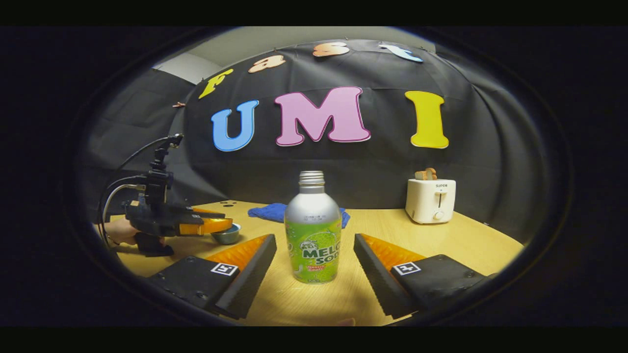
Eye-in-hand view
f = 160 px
If a visual-servo error is the bottle at pixel (312, 217)'s pixel position minus the white toaster's, does the x part of that error point left or right?
Left.
Moving a pointer leftward across the image, is the bottle at pixel (312, 217) reached after the white toaster?
Yes.
Which of the bottle at pixel (312, 217) or the white toaster could the wrist camera touch with a shorter straight move?
The bottle.
If a lamp at the camera lit two equally pale objects, which would get less light, the bottle at pixel (312, 217) or the white toaster?
The white toaster.
